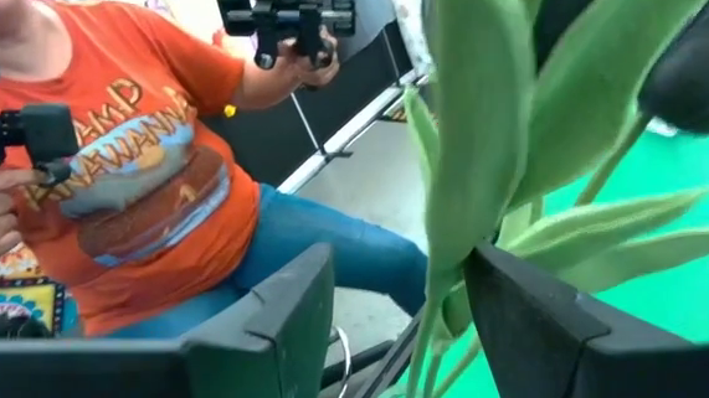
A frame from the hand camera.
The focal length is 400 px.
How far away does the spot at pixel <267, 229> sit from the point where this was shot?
31.6 inches
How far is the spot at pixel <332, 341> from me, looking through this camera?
52.7 inches
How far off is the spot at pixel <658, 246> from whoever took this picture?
4.7 inches
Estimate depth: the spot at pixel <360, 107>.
106.1 inches
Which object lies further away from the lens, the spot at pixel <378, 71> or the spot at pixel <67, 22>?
The spot at pixel <378, 71>
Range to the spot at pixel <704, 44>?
3.5 inches
